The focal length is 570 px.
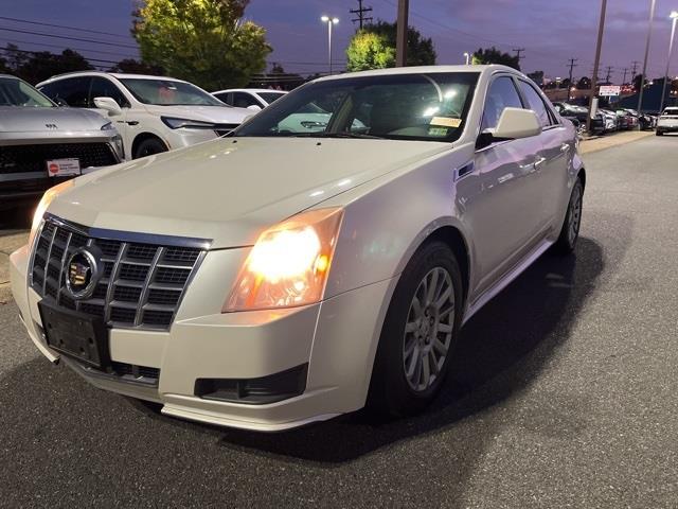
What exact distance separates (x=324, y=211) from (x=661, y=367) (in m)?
2.17

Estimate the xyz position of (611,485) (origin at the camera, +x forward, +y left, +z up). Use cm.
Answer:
(208, -100, -84)

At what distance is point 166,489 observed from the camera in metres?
2.07

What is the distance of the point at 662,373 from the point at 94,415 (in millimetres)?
2812

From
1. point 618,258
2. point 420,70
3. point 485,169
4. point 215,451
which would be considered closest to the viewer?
point 215,451

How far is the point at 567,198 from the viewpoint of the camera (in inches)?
187

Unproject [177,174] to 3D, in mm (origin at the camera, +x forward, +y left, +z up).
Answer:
(2623, 748, 370)

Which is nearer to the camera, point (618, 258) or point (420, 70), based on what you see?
point (420, 70)

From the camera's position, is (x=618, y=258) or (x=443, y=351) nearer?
(x=443, y=351)

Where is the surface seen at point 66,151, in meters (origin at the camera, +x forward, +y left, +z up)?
(6.00, 2.89, 1.09)

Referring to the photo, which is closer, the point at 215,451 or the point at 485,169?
the point at 215,451

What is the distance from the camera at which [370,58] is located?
145 feet

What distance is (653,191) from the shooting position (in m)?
9.27

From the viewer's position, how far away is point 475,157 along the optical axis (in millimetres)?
2936

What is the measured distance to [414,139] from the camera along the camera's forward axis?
3.03 m

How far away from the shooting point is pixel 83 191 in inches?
99.4

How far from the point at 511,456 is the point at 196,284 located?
1400mm

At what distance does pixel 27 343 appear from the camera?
3334 mm

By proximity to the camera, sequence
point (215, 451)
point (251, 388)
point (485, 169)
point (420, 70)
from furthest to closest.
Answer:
1. point (420, 70)
2. point (485, 169)
3. point (215, 451)
4. point (251, 388)

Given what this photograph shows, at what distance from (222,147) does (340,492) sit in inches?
80.0

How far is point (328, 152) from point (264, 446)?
1.43 m

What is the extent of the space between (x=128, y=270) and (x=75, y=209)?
506mm

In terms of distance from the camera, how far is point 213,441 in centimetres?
236
